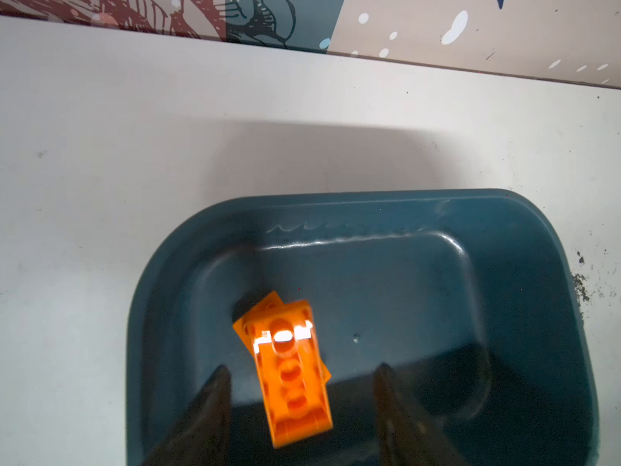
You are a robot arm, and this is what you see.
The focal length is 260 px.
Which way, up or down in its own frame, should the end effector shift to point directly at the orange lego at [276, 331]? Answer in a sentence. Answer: To aim directly at the orange lego at [276, 331], the end effector must shift, in its own frame, down.
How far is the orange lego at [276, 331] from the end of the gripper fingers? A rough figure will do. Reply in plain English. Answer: Straight-line range from the fingertips to the orange lego: 53 millimetres.
